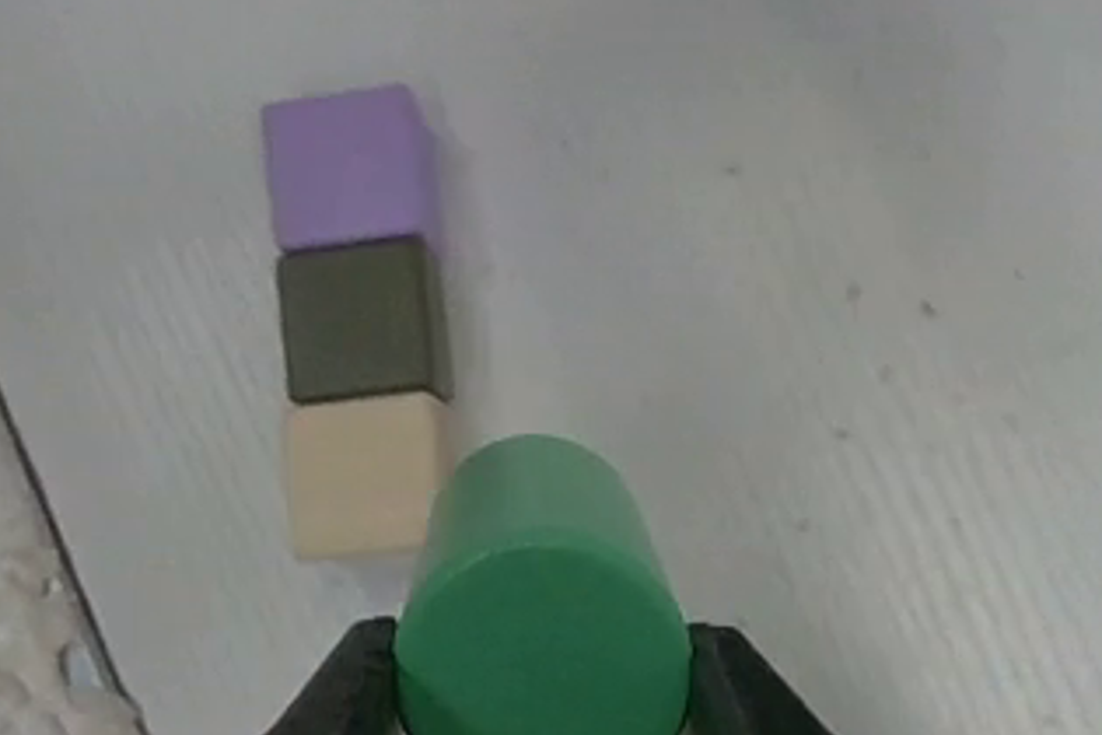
Would a coin placed midway between the purple cube at (348,162) and the green cylinder at (540,628) be on the left of the green cylinder at (540,628) in the photo? Yes.
Looking from the camera, where would a wedge on the purple cube at (348,162) stop it from drifting sideways into the green cylinder at (540,628), right or left? Right.
Going from the top of the image toward the bottom, which do you get to later: the purple cube at (348,162) or the green cylinder at (540,628)? The green cylinder.
Cropping away the upper part of the picture bit by bit, which of the tan cube at (362,474) or the dark cube at (362,320) is the last to remain? The tan cube.
Is the tan cube at (362,474) closer to the right or left edge of the photo? Left.
